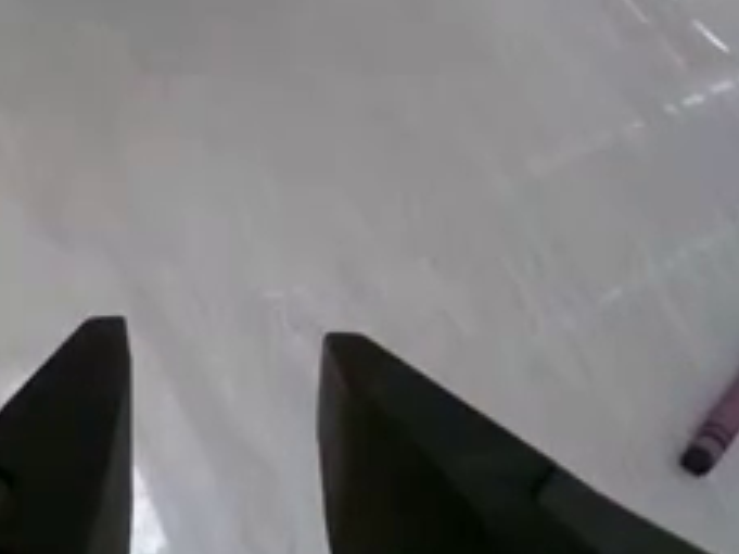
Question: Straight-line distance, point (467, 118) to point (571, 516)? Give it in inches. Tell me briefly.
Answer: Close to 12.2 inches.

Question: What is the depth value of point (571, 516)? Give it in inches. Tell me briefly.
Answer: I'd say 2.9 inches.

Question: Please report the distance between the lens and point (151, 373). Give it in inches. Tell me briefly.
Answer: The camera is 11.5 inches from point (151, 373).

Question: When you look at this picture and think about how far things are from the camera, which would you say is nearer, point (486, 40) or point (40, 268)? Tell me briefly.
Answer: The closer one is point (40, 268).

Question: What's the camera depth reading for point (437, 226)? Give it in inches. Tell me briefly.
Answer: Looks like 13.8 inches.

